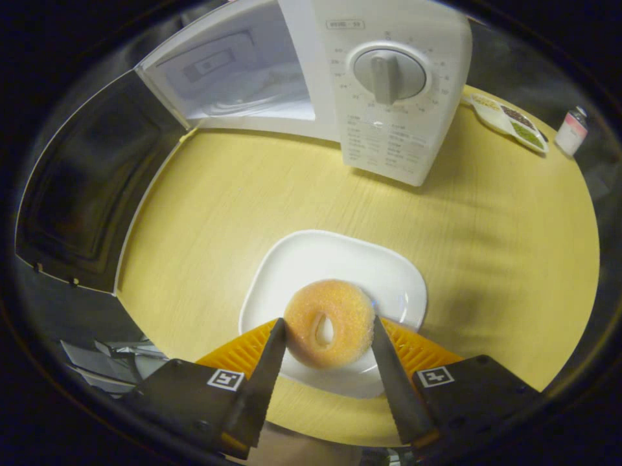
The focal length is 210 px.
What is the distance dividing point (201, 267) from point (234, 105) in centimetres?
25.5

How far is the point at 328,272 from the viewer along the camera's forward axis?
170mm

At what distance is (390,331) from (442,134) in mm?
152

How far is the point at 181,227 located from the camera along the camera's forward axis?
228mm

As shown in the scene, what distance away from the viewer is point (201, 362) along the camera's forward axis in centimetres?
7.2

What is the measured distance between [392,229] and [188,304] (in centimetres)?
22.7

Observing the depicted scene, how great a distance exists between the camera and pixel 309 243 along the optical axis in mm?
184

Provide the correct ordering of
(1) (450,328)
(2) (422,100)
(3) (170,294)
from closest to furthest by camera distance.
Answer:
(2) (422,100) → (1) (450,328) → (3) (170,294)

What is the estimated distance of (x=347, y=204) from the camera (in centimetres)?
19.1

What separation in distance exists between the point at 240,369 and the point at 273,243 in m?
0.13

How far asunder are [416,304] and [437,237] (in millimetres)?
69

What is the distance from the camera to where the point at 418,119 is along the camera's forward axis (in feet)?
0.33

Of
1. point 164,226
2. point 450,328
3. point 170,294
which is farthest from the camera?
point 164,226

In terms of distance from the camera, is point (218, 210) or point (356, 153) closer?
point (356, 153)

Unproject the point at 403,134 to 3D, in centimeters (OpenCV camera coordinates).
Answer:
(6.4, -8.0, 12.0)

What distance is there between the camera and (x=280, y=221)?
7.87 inches

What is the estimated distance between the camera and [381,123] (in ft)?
0.40

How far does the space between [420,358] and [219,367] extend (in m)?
0.10

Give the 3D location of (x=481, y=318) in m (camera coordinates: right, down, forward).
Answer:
(0.146, 0.084, 0.118)

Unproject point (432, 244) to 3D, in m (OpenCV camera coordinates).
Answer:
(0.105, 0.011, 0.157)

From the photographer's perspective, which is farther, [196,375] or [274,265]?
[274,265]

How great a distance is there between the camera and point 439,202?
170 millimetres

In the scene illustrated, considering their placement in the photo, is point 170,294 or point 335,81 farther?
point 170,294
